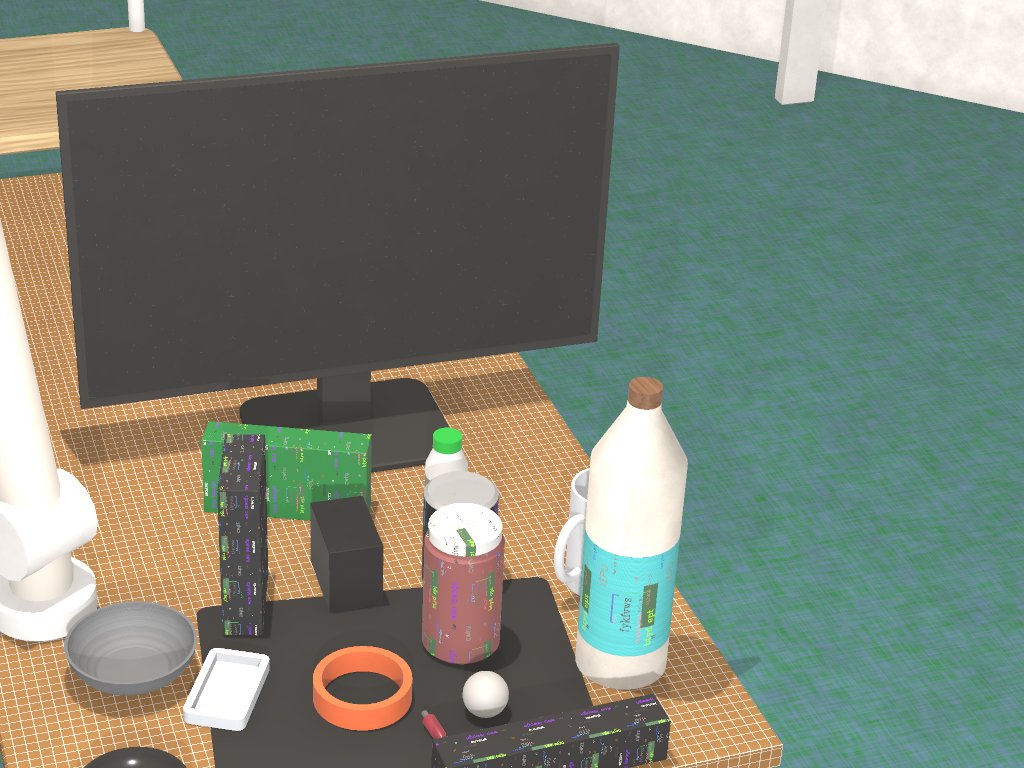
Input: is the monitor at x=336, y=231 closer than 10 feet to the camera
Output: Yes
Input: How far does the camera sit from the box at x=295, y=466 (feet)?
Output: I'd estimate 6.9 feet.
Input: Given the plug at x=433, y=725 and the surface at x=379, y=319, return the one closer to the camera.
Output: The plug at x=433, y=725.
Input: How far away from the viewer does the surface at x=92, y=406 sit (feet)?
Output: It's about 7.1 feet away.
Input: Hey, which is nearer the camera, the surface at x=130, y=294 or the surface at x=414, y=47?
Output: That's the surface at x=130, y=294.
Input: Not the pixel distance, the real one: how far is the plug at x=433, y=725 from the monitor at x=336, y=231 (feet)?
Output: Around 1.8 feet, point to point.
